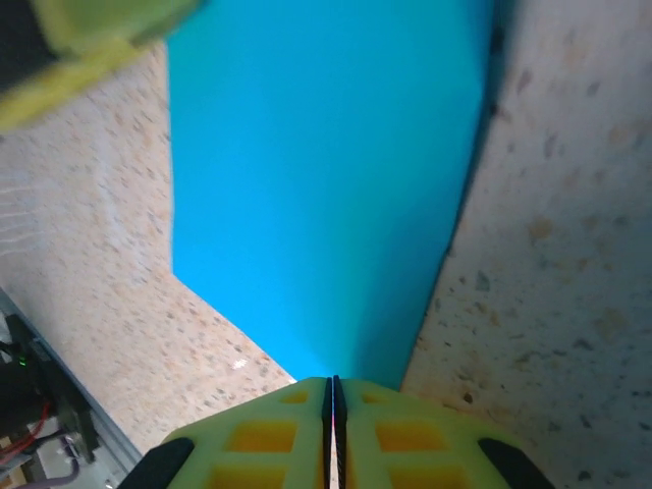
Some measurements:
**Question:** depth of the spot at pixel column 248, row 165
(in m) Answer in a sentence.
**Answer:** The spot at pixel column 248, row 165 sits about 0.104 metres away.

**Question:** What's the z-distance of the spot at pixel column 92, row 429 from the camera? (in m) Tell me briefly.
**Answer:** About 0.331 metres.

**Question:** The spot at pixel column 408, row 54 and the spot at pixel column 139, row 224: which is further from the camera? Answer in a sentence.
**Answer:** I'd go with the spot at pixel column 139, row 224.

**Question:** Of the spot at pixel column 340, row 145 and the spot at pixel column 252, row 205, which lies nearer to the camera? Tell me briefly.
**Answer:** Looks like the spot at pixel column 340, row 145.

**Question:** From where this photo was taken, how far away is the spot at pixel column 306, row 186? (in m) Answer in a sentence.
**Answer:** The camera is 0.093 metres from the spot at pixel column 306, row 186.

